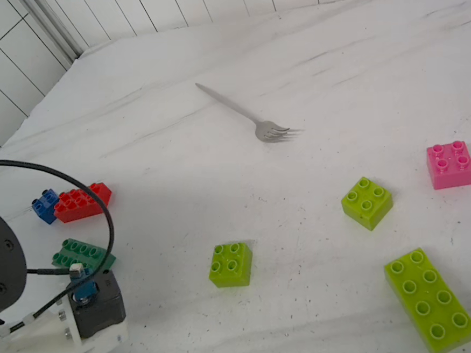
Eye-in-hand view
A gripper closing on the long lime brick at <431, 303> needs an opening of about 3 cm.
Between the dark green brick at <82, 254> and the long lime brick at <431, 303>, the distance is 35 cm.
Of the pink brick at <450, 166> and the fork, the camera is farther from the fork.
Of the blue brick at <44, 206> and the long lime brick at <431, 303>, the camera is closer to the long lime brick.
